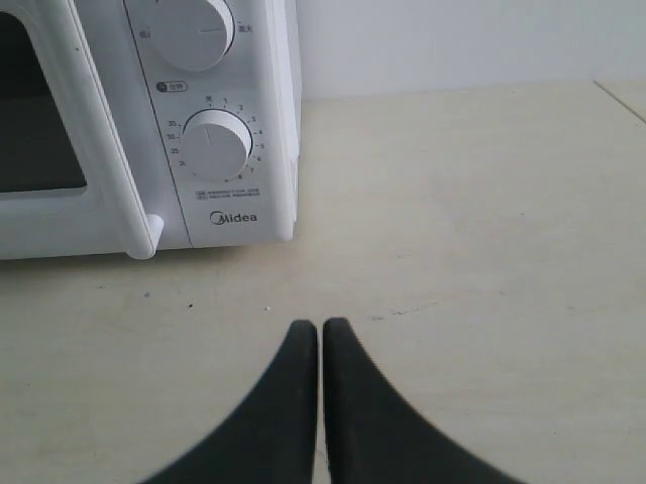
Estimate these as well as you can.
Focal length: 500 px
sensor-to-surface at (521,259) distance ... 39.6 cm
sensor-to-surface at (463,340) distance ... 33.3 cm
sensor-to-surface at (366,384) distance ... 8.5 cm
sensor-to-surface at (579,205) distance ... 45.1 cm
sensor-to-surface at (515,409) distance ... 29.0 cm
sensor-to-surface at (73,306) distance ... 38.3 cm
lens-to-surface at (463,231) distance ... 43.1 cm
Euclidean the surface at (515,409)–the surface at (521,259) ... 14.0 cm
